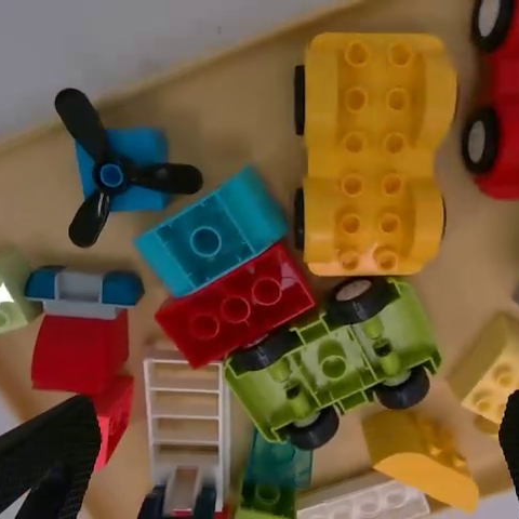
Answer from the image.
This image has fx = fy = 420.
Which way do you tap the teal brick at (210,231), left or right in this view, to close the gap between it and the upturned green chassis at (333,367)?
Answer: Right
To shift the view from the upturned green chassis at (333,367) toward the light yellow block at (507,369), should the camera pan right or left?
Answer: Right
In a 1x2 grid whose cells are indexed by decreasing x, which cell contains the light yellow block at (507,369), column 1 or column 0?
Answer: Column 0
